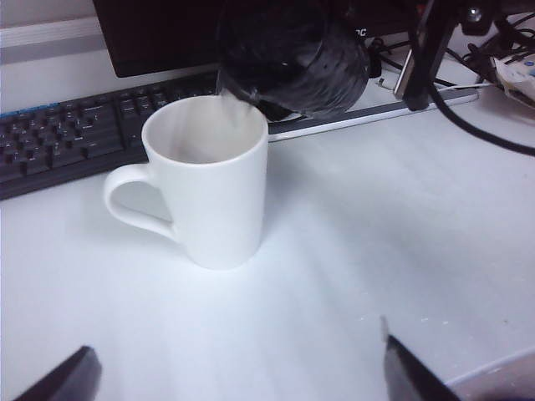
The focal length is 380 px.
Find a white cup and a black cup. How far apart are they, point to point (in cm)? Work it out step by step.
White cup: pixel (210, 192), depth: about 25.2 cm
Black cup: pixel (292, 54), depth: about 22.5 cm
Gap across the image: about 9.7 cm
Depth gap = 25.2 - 22.5 = 2.7 cm
Distance = sqrt(gap across the image^2 + depth gap^2) = sqrt(9.7^2 + 2.7^2) = 10.1 cm
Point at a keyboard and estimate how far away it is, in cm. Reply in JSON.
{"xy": [58, 142], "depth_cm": 40.9}
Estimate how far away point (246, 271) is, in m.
0.327
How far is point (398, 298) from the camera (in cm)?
30.9
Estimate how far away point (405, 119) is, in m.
0.489
